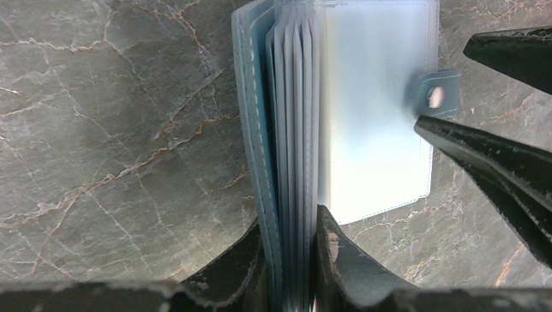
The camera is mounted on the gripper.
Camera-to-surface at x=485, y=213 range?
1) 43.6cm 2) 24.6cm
2
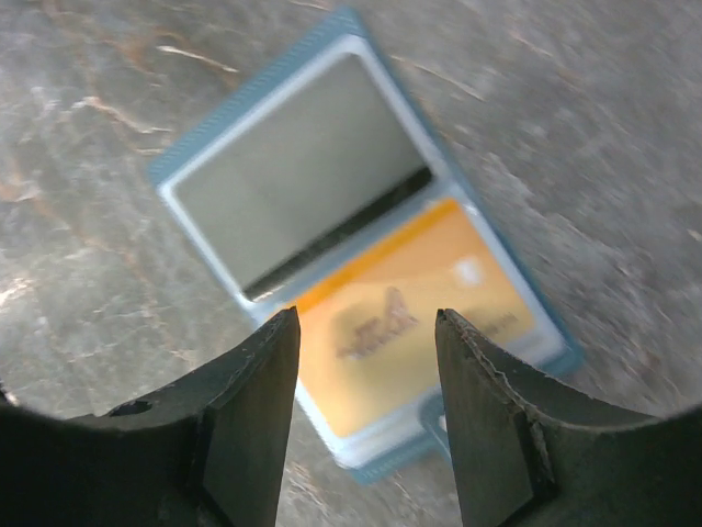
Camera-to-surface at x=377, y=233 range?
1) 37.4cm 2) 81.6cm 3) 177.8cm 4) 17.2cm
4
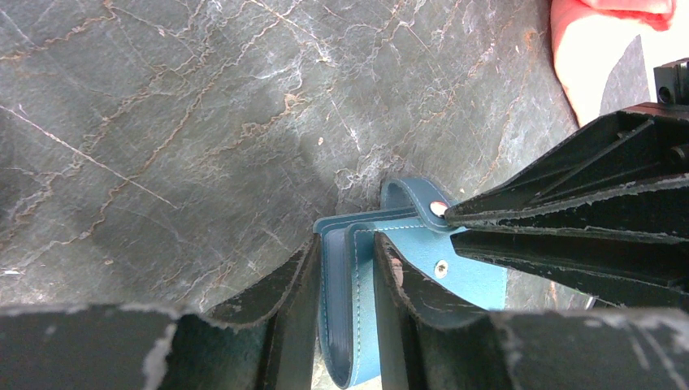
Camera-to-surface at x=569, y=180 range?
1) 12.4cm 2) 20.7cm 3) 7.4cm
1
